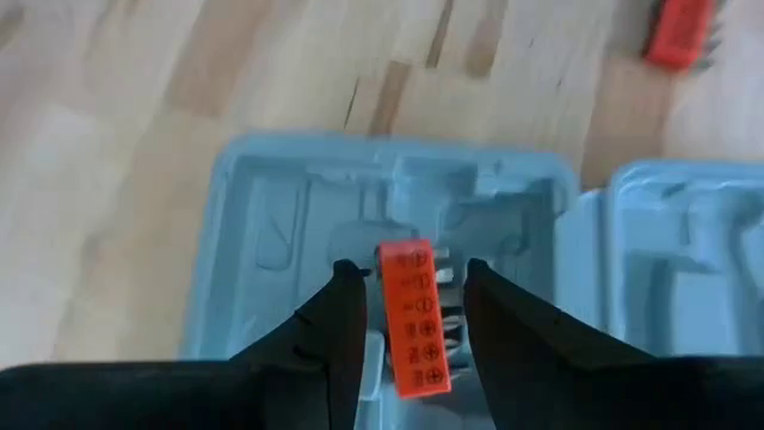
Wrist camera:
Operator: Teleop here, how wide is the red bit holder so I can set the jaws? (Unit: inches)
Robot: 0.7
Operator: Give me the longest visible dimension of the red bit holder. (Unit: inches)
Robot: 1.9
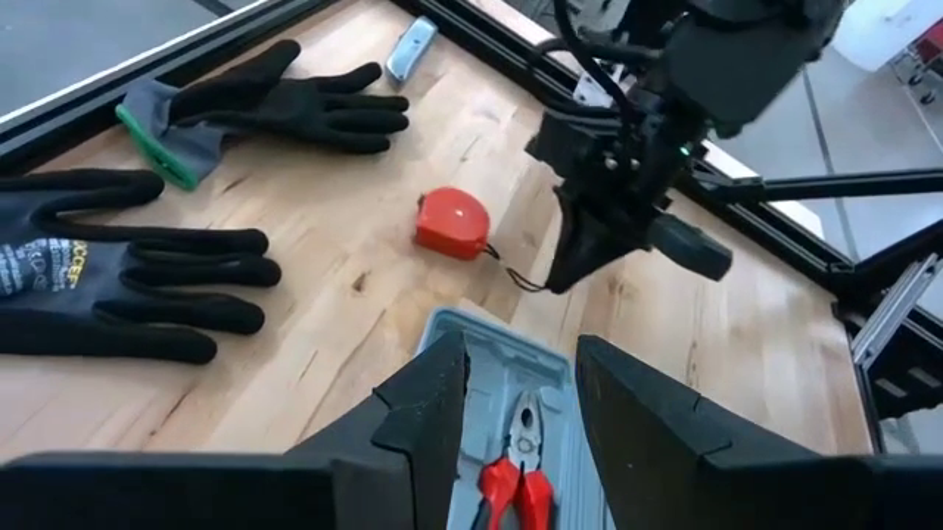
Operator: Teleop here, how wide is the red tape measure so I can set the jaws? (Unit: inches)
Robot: 2.4
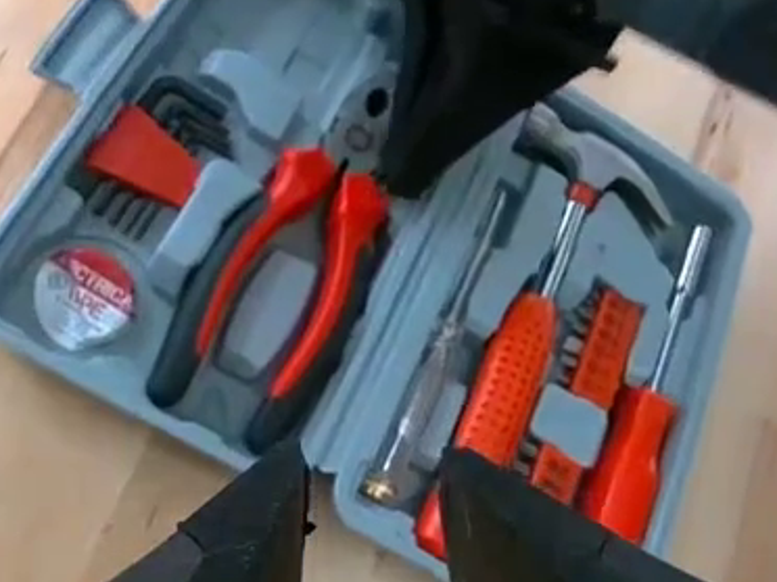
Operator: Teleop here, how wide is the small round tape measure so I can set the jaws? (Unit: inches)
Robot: 1.2
